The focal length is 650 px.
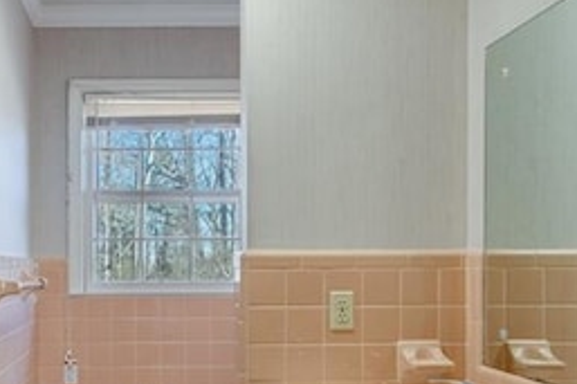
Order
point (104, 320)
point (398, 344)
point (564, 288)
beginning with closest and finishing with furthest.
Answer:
point (564, 288), point (398, 344), point (104, 320)

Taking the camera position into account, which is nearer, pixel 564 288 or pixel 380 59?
pixel 564 288

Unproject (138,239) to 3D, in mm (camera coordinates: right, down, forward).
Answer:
(-728, 227, 3048)

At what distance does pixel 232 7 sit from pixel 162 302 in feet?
4.54

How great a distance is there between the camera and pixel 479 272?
2.05 metres

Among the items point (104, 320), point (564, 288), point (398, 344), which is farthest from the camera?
point (104, 320)

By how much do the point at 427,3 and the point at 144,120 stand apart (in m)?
1.45

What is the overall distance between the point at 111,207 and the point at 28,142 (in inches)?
19.8

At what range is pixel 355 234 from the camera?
2068 millimetres

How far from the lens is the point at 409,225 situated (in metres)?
2.11

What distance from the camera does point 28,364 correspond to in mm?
2544

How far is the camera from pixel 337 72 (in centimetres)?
210

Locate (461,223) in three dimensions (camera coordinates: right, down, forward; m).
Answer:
(0.50, 0.11, 2.15)

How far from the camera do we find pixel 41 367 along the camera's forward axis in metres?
2.77

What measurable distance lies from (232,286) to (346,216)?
1158mm

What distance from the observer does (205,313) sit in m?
2.98

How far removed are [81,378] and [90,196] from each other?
86 cm

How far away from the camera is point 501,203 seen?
1982 mm

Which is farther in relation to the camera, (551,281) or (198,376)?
(198,376)

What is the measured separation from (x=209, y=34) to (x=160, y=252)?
41.0 inches

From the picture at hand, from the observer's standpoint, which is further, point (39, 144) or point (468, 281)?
point (39, 144)

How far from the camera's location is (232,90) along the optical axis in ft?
10.4

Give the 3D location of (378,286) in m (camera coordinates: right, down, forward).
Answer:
(0.26, 0.30, 2.05)
